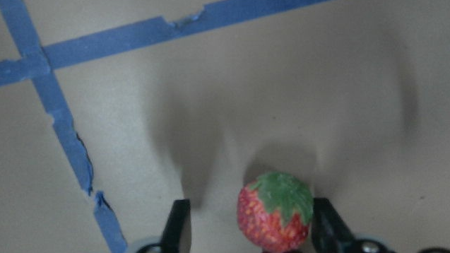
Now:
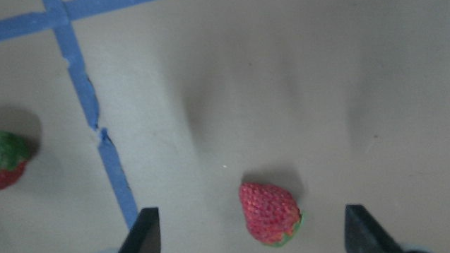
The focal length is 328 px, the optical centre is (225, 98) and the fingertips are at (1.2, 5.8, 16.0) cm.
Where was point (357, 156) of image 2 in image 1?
[398, 219]
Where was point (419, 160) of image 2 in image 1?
out of view
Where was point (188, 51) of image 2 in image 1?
[198, 103]
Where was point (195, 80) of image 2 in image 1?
[207, 136]
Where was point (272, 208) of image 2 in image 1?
out of view
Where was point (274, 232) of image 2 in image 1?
out of view
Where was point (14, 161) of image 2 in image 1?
out of view
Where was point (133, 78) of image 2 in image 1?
[133, 135]
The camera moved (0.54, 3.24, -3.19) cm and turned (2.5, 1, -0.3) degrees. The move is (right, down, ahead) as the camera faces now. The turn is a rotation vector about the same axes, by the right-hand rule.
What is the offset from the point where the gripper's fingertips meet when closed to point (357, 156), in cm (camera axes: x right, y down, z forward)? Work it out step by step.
In image 1: (398, 219)
Lens distortion: small
Without the rotation = (398, 219) rotated by (-2.5, -1, 0.3) degrees = (393, 235)
Shift in y = 235 − 156 = 79 px
Pixels from centre = 235 − 98 = 137 px
Depth = (focal length × move down − pixels from centre × move ahead) / shift = (328 × 3.24 − 137 × (-3.19)) / 79 = (1062.72 − (-437.03)) / 79 = 1499.75 / 79 = 19.0 cm
Right of the camera = (x − centre x) × depth / focal length = (357 − 225) × 19.0 / 328 = 7.6 cm
Down from the camera = (y − centre y) × depth / focal length = (156 − 98) × 19.0 / 328 = 3.4 cm
Offset = (right, down, depth) − fingertips = (7.6, 3.4, 19.0) − (1.2, 5.8, 16.0) = (6.4, -2.4, 3.0) cm
Would closing now pinch that exact spot? no
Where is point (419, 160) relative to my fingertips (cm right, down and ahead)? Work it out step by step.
In image 1: out of view, so can't triangulate
Depth by eye ≈ 19.5 cm
Right of the camera = (x − centre x) × depth / focal length = (419 − 225) × 19.5 / 328 = 11.5 cm
Down from the camera = (y − centre y) × depth / focal length = (160 − 98) × 19.5 / 328 = 3.7 cm
Offset = (right, down, depth) − fingertips = (11.5, 3.7, 19.5) − (1.2, 5.8, 16.0) = (10.3, -2.1, 3.5) cm
Would closing now pinch that exact spot? no
